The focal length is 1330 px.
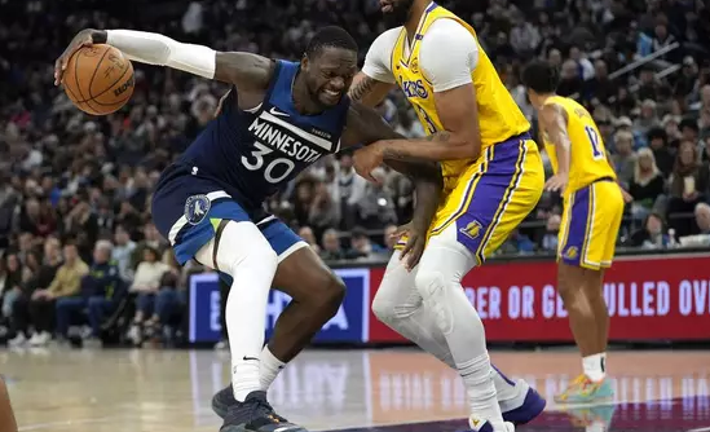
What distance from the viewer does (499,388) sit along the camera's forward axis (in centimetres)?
598

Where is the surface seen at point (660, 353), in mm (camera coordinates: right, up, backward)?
(2871, -1296, -12482)

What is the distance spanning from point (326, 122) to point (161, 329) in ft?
36.5

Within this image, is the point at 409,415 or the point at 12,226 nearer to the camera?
the point at 409,415

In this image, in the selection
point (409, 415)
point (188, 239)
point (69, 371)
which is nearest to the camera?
point (188, 239)

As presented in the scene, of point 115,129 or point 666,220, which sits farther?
point 115,129

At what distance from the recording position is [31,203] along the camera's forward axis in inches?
797

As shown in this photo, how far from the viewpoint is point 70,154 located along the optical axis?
2235 centimetres

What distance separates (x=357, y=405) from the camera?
8164 millimetres

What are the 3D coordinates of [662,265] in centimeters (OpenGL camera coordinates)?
(297, -48, -1281)

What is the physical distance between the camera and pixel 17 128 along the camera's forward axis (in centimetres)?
2431

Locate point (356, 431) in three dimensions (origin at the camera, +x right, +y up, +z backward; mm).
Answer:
(7, -1082, -6695)

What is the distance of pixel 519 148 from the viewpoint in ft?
19.0

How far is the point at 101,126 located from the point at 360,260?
10.1 m

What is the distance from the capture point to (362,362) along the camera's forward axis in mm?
12352

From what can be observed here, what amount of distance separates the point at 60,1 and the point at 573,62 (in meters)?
15.3

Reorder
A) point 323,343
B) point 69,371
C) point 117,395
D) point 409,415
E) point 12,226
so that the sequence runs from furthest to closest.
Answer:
point 12,226
point 323,343
point 69,371
point 117,395
point 409,415

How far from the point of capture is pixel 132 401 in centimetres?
874

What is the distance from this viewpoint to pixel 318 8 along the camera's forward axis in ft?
75.5

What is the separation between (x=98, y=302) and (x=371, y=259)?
4327 mm

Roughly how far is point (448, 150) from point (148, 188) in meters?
13.9

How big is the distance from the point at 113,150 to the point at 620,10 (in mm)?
9016
